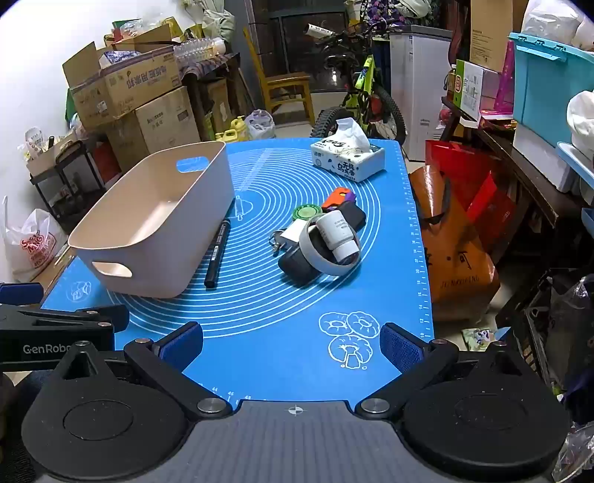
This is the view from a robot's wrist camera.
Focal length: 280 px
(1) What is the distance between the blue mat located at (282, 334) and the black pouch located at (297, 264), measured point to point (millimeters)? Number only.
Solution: 92
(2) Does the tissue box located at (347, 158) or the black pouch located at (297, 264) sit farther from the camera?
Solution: tissue box
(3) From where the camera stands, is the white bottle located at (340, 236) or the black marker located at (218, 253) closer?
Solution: white bottle
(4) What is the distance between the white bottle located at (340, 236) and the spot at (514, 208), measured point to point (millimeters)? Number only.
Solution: 689
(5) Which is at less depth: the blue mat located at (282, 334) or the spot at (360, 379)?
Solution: spot at (360, 379)
